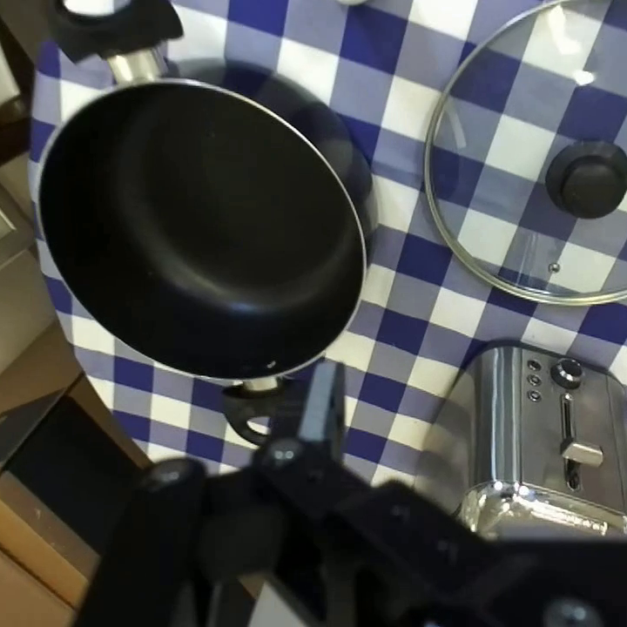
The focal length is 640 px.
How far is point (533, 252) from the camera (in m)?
0.546
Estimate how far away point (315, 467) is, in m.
0.113
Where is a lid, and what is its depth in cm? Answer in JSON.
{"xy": [599, 129], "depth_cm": 48.2}
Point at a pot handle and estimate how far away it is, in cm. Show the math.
Position in the image: (119, 33)
Opposite edges: (51, 30), (182, 30)
Apparent size = 182 - 51 = 131 px
True size: about 7.5 cm
Distance from the camera = focal length * true size / apparent size = 640 * 7.5 / 131 = 36.6 cm
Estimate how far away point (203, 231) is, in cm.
58.0
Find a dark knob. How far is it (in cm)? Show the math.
Position in the image: (588, 179)
Opposite edges: (552, 159), (624, 195)
Apparent size = sqrt((624 - 552)^2 + (195 - 159)^2) = 80 px
True size: about 5.9 cm
Distance from the camera = focal length * true size / apparent size = 640 * 5.9 / 80 = 47.2 cm
